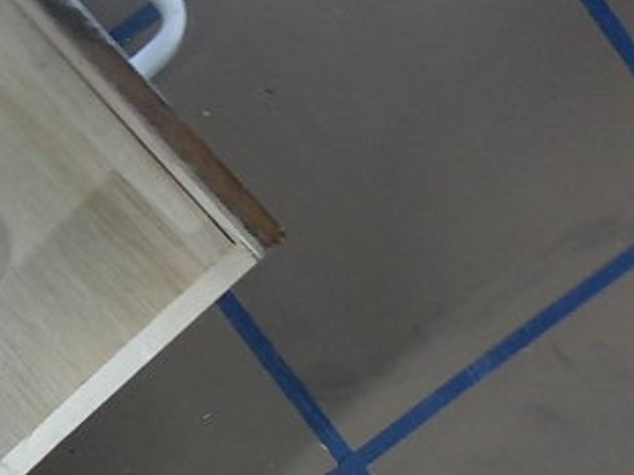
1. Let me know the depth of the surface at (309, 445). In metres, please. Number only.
0.47
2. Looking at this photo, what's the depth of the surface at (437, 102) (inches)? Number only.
19
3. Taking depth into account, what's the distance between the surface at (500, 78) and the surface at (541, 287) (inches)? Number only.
4
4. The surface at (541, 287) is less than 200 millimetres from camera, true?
no
